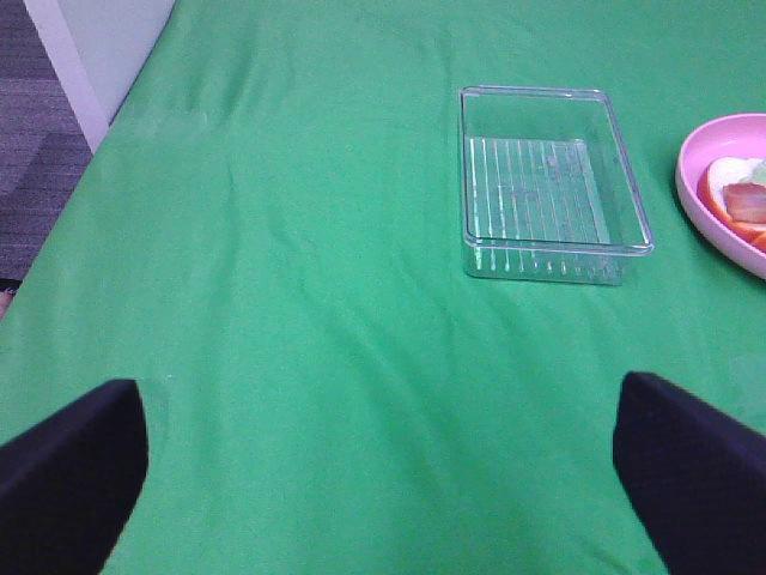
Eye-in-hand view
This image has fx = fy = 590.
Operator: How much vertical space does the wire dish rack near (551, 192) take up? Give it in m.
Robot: 0.042m
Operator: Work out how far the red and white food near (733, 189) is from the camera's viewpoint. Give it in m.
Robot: 0.490m
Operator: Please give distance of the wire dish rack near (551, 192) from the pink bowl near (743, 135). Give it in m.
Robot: 0.196m
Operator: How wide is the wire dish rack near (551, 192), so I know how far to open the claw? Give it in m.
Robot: 0.142m
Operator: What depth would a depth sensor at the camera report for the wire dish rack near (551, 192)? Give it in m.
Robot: 0.522m
